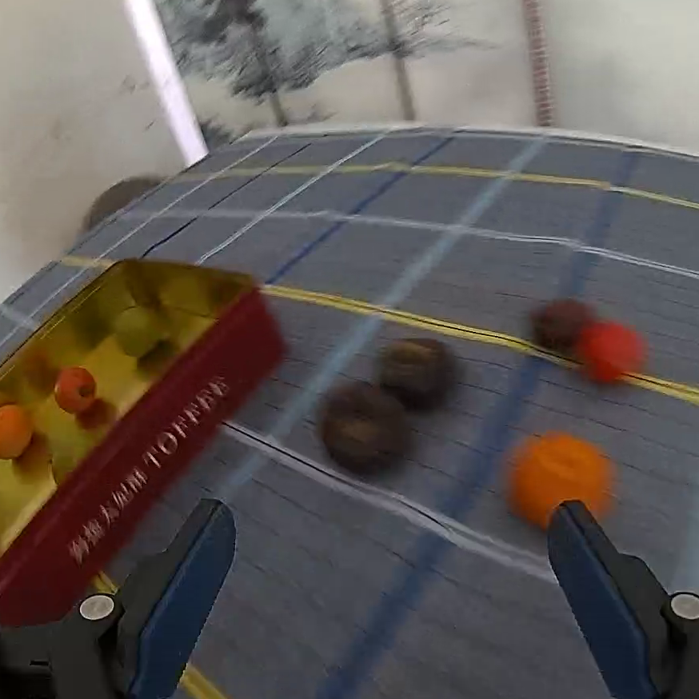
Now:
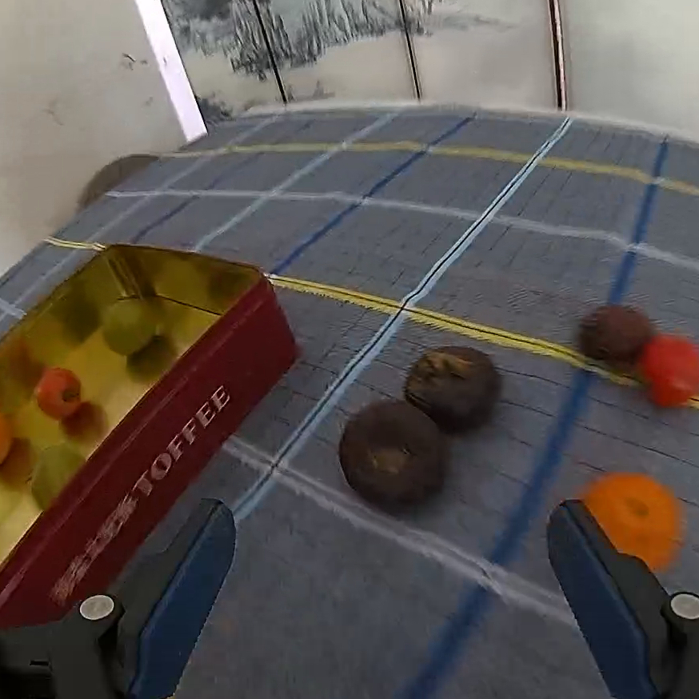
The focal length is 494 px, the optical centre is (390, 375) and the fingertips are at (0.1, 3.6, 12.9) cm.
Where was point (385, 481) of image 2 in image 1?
[358, 451]
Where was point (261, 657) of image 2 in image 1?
[248, 599]
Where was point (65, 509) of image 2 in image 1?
[84, 476]
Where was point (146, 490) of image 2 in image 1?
[154, 465]
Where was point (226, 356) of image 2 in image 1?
[223, 351]
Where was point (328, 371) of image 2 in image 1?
[313, 364]
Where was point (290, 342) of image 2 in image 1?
[281, 341]
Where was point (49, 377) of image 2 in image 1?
[66, 376]
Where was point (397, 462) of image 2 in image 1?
[368, 436]
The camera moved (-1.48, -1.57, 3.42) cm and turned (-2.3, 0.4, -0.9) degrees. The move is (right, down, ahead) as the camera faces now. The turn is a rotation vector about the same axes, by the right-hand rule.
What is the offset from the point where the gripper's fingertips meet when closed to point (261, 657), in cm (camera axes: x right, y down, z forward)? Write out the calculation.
Match in image 1: (248, 599)
Lens distortion: too large to triangulate
Depth by eye ≈ 14.8 cm
Right of the camera ≈ -4.5 cm
Down from the camera ≈ 9.8 cm
Offset = (right, down, depth) − fingertips = (-4.5, 9.8, 14.8) − (0.1, 3.6, 12.9) = (-4.6, 6.2, 1.9) cm
Between the fingers? no
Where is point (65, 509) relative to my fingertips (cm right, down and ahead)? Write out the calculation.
Match in image 1: (84, 476)
Lens distortion: too large to triangulate
Depth by eye ≈ 15.2 cm
Right of the camera ≈ -12.3 cm
Down from the camera ≈ 5.0 cm
Offset = (right, down, depth) − fingertips = (-12.3, 5.0, 15.2) − (0.1, 3.6, 12.9) = (-12.4, 1.4, 2.3) cm
Between the fingers? no
